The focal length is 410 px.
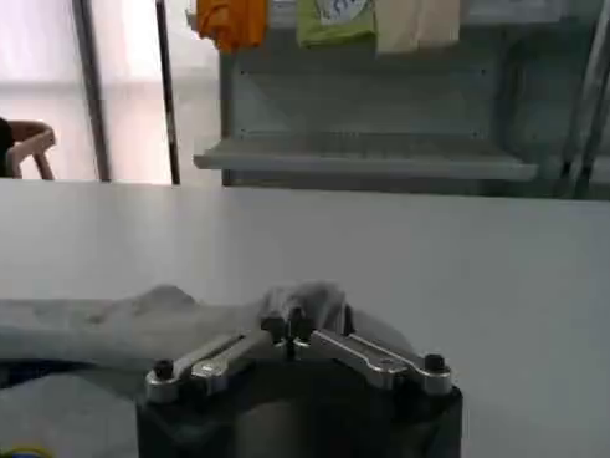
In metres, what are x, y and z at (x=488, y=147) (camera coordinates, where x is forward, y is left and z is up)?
(1.283, -0.559, 0.248)

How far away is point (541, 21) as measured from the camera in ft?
3.223

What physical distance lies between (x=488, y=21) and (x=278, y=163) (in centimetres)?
60.6

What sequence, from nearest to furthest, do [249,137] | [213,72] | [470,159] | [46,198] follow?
[46,198] → [470,159] → [249,137] → [213,72]

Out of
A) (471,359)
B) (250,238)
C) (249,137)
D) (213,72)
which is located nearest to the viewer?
(471,359)

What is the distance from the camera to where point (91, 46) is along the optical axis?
5.596ft

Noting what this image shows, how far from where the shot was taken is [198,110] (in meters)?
1.727

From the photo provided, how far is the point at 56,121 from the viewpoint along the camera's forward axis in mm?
1851

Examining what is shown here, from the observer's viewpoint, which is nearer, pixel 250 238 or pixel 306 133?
pixel 250 238

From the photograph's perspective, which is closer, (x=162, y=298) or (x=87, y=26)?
(x=162, y=298)

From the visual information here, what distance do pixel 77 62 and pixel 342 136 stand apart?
1270 millimetres

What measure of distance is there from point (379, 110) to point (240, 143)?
0.501 meters

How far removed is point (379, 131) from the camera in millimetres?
1454

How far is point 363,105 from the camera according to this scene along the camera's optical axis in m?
1.427

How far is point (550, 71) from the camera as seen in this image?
47.17 inches

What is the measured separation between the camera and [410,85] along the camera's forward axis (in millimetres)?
1390

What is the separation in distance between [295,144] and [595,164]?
0.781 m

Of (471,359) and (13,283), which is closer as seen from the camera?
(471,359)

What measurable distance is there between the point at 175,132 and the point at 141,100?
0.878 metres

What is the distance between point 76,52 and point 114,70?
199mm

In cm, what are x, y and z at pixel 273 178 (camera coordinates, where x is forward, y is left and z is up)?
(149.5, 11.7, 18.4)

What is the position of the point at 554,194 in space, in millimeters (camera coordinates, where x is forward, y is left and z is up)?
(1004, -590, 81)

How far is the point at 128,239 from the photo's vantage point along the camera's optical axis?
0.411 metres
